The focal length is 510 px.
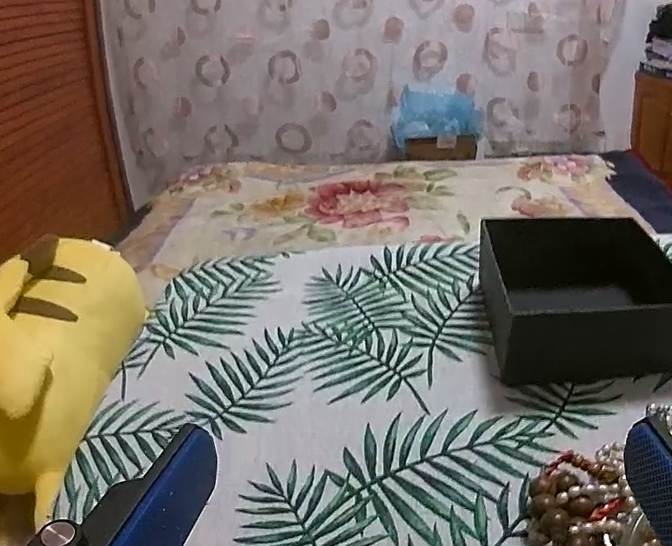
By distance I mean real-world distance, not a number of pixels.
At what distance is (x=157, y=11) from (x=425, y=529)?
2282 millimetres

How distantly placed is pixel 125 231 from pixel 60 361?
77.9 cm

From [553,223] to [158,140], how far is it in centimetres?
217.6

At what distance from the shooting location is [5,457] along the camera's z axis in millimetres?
438

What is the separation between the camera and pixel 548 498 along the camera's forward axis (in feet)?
0.661

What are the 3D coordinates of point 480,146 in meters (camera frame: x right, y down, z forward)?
(0.636, -0.574, 2.159)

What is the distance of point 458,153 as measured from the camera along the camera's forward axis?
1959mm

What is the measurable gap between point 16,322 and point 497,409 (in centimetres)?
55.6

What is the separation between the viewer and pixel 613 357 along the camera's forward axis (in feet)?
0.892

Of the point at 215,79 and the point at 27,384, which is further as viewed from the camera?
the point at 215,79

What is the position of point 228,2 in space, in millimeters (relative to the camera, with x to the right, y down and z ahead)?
(-496, -1137, 1913)

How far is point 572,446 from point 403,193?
1136mm

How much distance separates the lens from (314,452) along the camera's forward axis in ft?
0.889

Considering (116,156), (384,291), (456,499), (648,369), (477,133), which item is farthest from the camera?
(477,133)

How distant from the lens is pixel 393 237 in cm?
112.5

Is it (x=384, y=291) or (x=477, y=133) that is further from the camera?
(x=477, y=133)

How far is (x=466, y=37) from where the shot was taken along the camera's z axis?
6.476 ft

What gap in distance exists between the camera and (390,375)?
12.58 inches

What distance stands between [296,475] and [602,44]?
2.319m

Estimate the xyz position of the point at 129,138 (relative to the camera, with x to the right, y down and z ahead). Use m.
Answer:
(-0.990, -0.623, 2.199)

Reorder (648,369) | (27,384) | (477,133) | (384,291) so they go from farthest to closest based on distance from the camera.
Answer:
1. (477,133)
2. (27,384)
3. (384,291)
4. (648,369)

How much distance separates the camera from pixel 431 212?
122.3 cm

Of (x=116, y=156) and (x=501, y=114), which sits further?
(x=501, y=114)
